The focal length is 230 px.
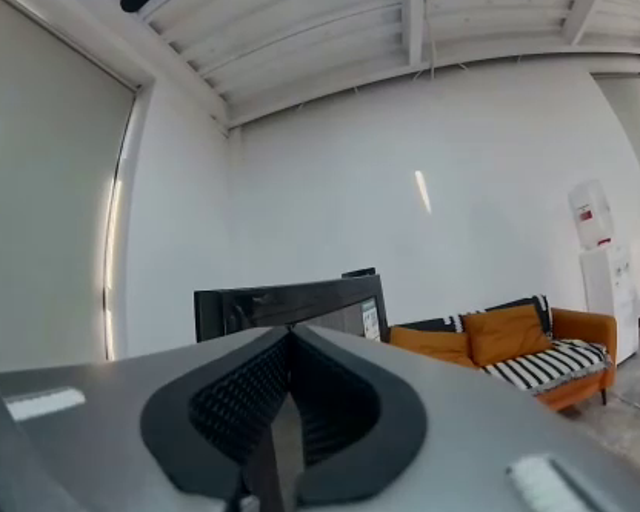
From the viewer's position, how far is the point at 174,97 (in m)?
1.321

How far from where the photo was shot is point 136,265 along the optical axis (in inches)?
41.79

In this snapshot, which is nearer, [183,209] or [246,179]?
[183,209]

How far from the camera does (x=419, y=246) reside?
1.633m

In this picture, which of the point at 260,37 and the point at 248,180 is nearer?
the point at 260,37

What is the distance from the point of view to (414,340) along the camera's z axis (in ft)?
4.689

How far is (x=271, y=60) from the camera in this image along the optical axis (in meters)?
1.497

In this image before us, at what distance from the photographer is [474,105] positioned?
1.534 meters

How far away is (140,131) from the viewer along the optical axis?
108.9cm

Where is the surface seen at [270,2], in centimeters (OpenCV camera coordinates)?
(-29.1, -169.5, 98.2)

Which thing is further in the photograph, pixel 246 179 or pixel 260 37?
pixel 246 179

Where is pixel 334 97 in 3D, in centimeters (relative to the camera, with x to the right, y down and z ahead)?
(16.9, -146.0, 186.0)

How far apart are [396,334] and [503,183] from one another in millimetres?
1338

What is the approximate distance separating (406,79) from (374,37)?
48.5cm

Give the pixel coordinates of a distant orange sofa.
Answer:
(520, 349)

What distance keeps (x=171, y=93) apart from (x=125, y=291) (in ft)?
4.869

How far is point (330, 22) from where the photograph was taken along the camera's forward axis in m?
1.215

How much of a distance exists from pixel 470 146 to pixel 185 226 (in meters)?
2.219
